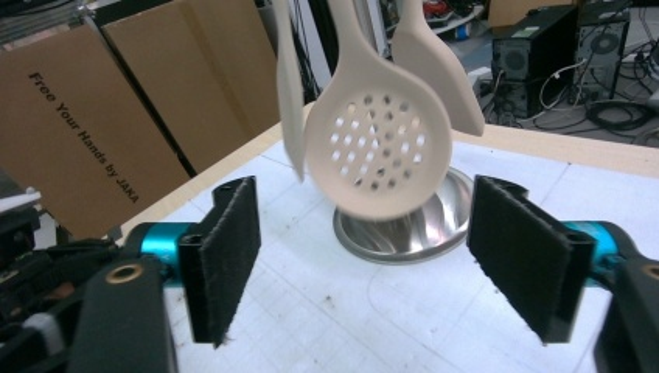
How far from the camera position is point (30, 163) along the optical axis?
4.816 ft

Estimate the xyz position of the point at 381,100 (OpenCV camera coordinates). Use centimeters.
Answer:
(3.5, -5.9, 23.2)

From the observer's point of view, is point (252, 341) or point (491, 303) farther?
point (252, 341)

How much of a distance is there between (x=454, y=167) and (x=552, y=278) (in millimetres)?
319

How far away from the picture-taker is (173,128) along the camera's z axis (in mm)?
1783

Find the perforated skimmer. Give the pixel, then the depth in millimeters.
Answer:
(378,153), 246 millimeters

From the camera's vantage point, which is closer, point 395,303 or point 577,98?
point 395,303

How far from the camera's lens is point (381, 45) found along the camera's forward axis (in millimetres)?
2552

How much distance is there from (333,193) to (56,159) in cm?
177.9

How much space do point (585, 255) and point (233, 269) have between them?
0.08 metres

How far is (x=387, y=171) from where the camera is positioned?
0.25 m

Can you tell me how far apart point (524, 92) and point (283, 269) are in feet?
4.90

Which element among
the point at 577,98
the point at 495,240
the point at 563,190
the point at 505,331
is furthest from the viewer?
the point at 577,98

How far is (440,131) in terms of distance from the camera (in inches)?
8.86

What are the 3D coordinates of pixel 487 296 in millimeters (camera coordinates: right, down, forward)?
(114, 80, 244)

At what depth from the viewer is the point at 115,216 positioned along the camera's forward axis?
5.692 ft

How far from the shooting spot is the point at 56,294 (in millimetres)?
278

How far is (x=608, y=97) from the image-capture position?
138.8 cm
